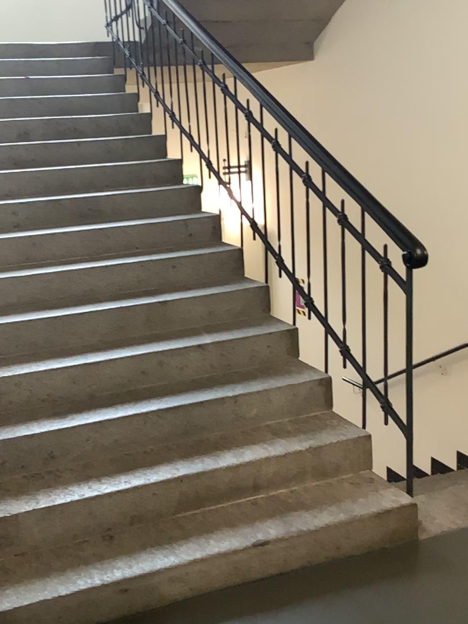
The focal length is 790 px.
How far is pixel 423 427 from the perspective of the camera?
365 centimetres

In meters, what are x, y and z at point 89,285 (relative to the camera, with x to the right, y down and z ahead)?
(-0.71, -0.13, 3.82)

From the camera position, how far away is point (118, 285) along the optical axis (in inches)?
152

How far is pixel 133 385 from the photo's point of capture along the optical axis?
10.9 ft

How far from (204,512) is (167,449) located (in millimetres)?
303

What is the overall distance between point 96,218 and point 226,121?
3.01ft

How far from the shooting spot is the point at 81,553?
267 centimetres

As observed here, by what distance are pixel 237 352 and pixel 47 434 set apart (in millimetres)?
955

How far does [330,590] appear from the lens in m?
2.67

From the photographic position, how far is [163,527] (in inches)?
111

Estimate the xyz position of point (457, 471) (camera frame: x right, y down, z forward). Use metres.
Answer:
(0.94, 0.67, 3.41)

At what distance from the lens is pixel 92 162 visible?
4748 millimetres

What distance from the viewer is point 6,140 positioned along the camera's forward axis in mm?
4783

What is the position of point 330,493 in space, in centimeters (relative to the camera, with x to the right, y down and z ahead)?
(37, 69, 308)

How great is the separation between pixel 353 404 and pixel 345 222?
0.79m

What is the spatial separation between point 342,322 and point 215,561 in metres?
1.23

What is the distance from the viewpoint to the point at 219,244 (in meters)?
4.32
